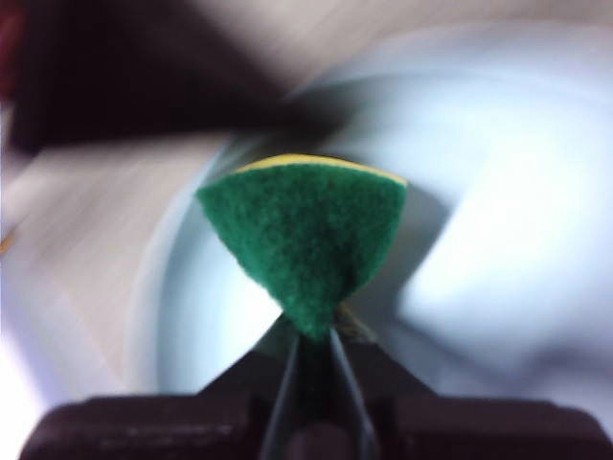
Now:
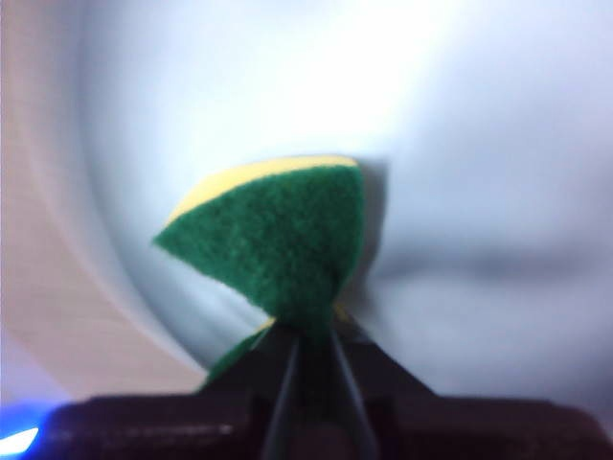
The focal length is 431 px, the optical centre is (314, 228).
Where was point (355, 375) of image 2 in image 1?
on the gripper
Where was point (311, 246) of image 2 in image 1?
moved
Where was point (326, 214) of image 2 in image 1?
moved
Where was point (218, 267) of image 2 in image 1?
moved
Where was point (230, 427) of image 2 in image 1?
on the gripper
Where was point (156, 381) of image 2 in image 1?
out of view
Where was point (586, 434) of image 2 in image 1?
on the gripper
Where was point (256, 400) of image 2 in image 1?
on the gripper
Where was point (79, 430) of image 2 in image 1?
on the gripper
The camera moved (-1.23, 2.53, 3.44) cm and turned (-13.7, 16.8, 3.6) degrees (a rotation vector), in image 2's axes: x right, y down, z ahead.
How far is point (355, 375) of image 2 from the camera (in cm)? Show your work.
Match in image 1: it moves with the camera, so can't triangulate
Depth ≈ 8.7 cm
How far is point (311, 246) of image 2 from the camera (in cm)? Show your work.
Match in image 1: it moved, so can't triangulate
Depth ≈ 13.4 cm
